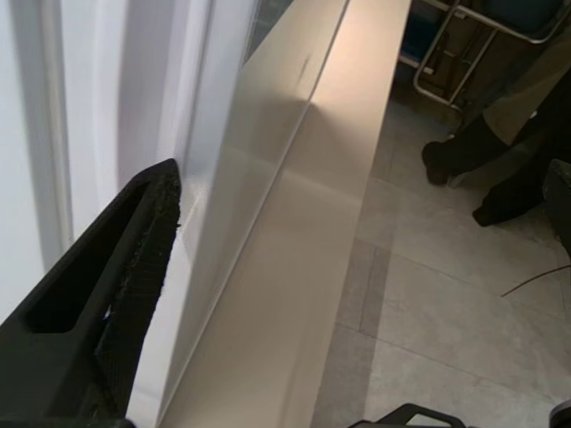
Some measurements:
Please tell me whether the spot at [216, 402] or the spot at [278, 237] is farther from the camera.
The spot at [278, 237] is the farther one.
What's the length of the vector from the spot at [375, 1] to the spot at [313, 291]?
It comes to 22.3 in.
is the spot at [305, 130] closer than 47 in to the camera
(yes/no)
yes
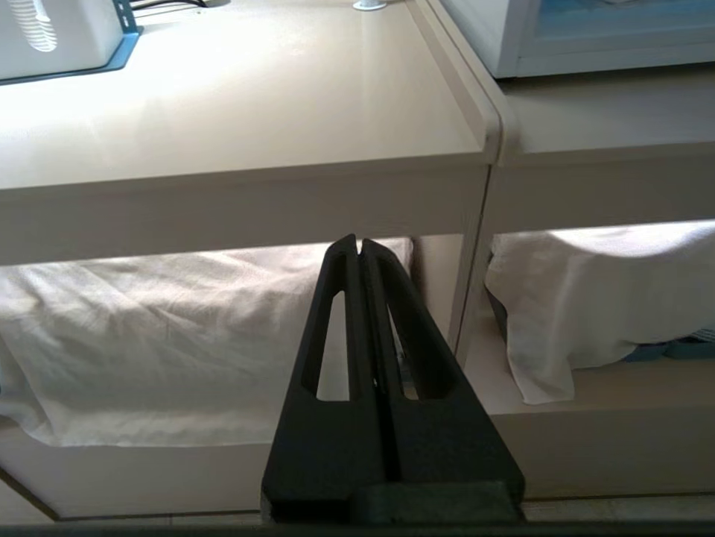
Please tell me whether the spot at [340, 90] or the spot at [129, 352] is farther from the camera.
The spot at [129, 352] is the farther one.
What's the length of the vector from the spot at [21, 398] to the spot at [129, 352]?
It comes to 8.6 in.
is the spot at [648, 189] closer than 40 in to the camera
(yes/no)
yes
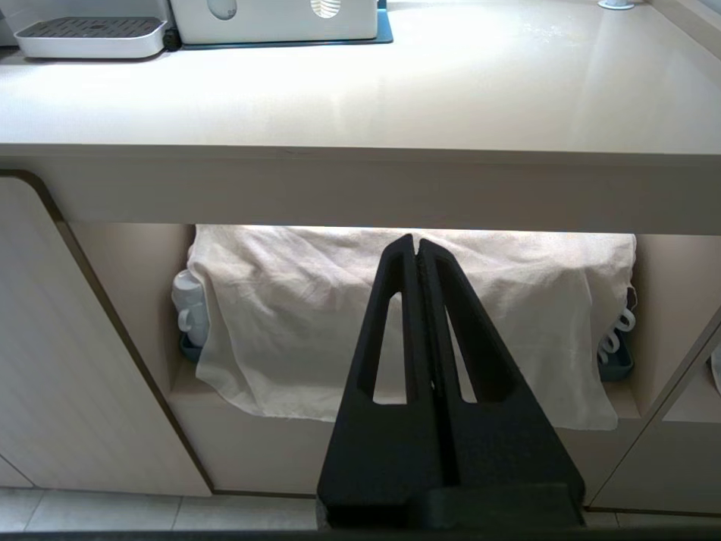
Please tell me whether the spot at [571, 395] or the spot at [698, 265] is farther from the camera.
The spot at [571, 395] is the farther one.
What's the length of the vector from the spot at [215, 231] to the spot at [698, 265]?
It comes to 29.4 in.
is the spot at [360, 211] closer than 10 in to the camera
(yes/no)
no
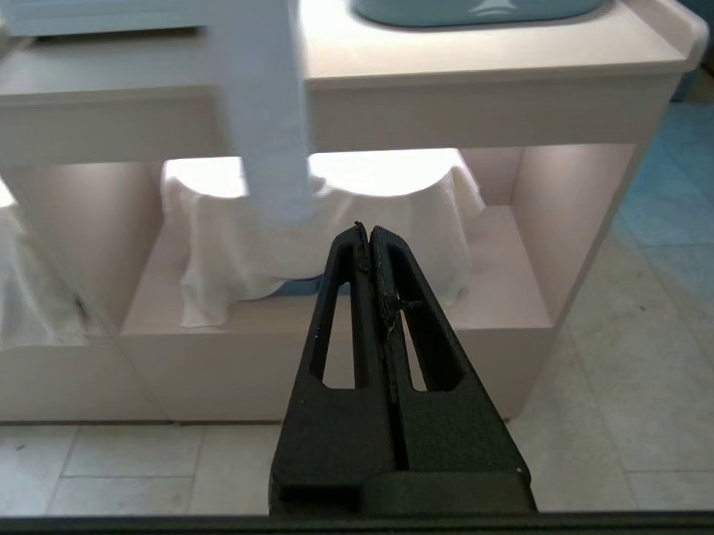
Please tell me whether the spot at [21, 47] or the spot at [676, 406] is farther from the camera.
The spot at [676, 406] is the farther one.
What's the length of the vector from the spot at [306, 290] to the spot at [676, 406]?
It comes to 39.2 in.
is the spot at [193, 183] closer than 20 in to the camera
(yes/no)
no
